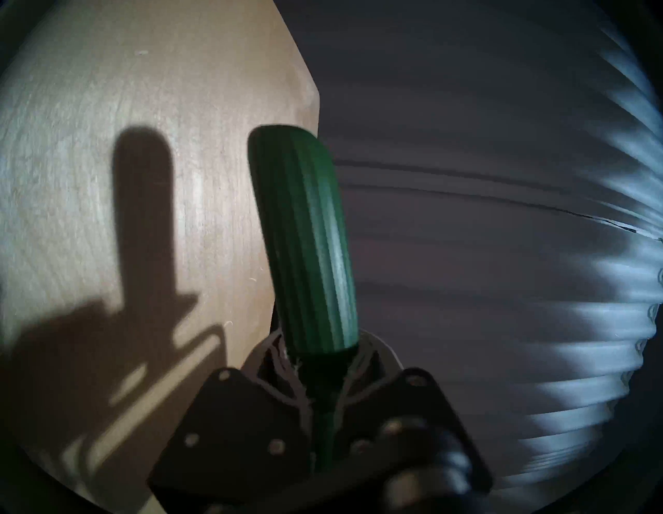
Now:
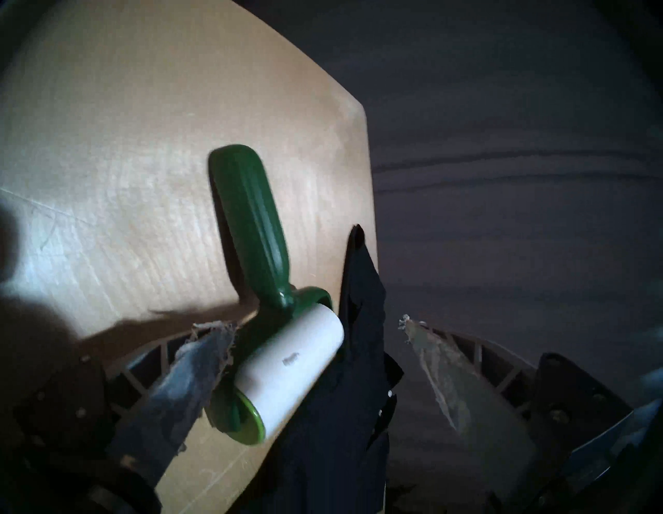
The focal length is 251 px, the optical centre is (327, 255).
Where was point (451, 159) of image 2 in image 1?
[382, 164]
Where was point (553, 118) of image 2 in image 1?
[482, 144]
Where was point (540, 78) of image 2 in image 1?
[480, 104]
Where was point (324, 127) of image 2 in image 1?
[284, 107]
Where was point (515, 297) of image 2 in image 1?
[418, 298]
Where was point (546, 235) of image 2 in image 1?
[453, 247]
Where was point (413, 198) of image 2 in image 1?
[341, 194]
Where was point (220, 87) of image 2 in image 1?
[188, 26]
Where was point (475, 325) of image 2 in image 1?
[380, 320]
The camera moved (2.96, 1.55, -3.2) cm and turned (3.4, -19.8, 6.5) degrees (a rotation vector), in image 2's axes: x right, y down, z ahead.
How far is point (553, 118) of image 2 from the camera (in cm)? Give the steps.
Match in image 1: (482, 144)
Lens distortion: too large to triangulate
Depth ≈ 67.1 cm
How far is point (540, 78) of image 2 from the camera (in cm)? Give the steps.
Match in image 1: (480, 104)
Lens distortion: too large to triangulate
Depth ≈ 65.1 cm
